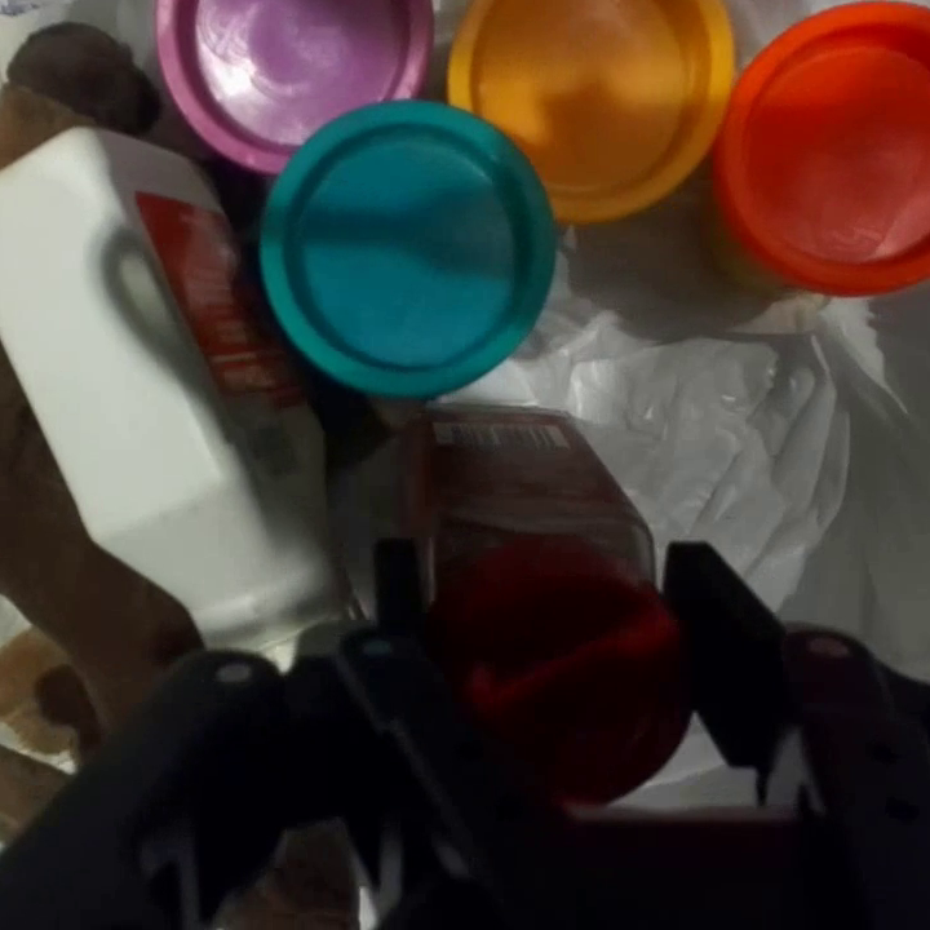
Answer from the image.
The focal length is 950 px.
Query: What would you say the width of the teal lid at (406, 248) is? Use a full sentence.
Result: The breadth of the teal lid at (406, 248) is about 49 millimetres.
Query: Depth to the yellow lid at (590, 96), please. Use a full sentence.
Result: In this image, the depth of the yellow lid at (590, 96) is roughly 173 millimetres.
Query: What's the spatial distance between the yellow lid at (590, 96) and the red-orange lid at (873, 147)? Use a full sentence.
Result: The distance of the yellow lid at (590, 96) from the red-orange lid at (873, 147) is about 52 millimetres.
